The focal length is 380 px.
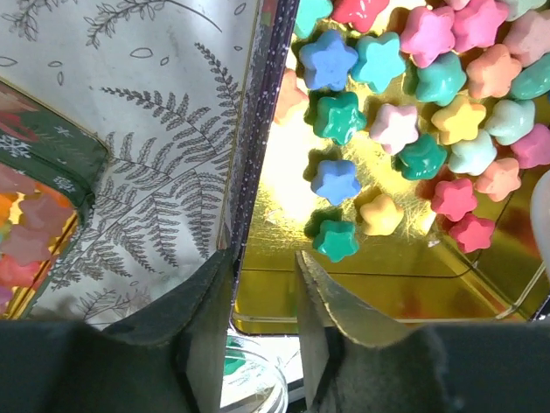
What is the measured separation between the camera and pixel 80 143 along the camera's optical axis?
0.484 ft

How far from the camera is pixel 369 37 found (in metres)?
0.15

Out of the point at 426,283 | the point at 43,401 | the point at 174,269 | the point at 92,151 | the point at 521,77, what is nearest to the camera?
the point at 43,401

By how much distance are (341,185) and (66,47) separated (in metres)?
0.13

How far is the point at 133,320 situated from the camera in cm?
7.8

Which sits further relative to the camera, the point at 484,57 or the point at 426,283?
the point at 426,283

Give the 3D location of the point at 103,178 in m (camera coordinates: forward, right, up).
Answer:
(0.173, -0.080, 0.013)

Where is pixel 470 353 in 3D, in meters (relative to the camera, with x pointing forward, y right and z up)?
(0.032, 0.017, -0.013)

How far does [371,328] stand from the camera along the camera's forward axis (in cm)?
7.3

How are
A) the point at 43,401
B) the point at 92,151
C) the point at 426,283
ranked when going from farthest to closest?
the point at 426,283
the point at 92,151
the point at 43,401

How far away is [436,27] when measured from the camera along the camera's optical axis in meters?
0.15

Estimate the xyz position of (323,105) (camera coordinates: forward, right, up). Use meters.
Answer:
(0.161, 0.021, 0.043)

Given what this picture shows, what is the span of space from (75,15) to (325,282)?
13.4 centimetres

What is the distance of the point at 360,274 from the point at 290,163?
86mm

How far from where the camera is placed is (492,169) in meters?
0.19

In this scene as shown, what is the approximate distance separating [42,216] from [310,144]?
4.98 inches

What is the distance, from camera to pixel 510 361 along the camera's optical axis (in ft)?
0.10

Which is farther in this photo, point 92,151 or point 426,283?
point 426,283

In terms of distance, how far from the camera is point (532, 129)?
0.19 meters

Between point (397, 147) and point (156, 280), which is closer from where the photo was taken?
point (397, 147)

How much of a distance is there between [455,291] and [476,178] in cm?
7.0

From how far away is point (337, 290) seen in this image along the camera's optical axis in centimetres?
10.0

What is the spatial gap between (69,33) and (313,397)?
6.00 inches
